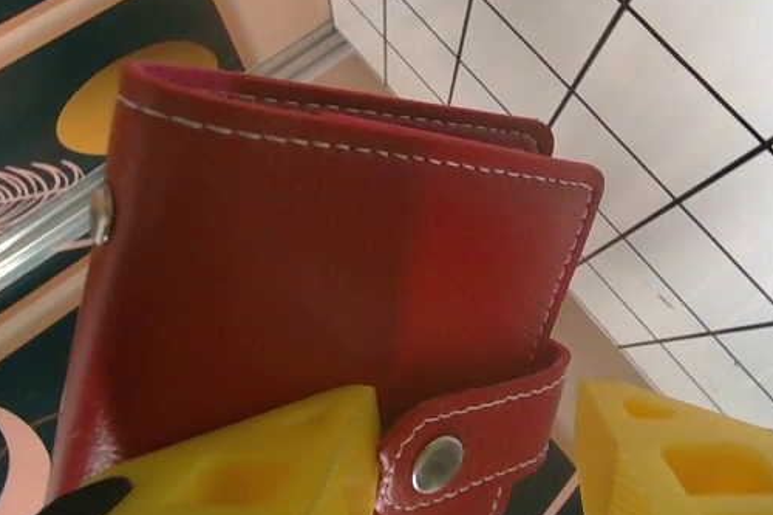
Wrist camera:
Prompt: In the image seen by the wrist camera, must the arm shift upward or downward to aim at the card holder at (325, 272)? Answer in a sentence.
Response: The gripper should go up.

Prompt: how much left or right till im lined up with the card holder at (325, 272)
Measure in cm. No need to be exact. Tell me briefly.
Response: 2 cm to the left, more or less.

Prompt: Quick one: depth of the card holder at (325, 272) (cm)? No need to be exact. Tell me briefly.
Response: 8 cm from the camera.

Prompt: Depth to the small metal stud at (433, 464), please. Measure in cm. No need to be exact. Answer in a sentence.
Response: That's 9 cm.

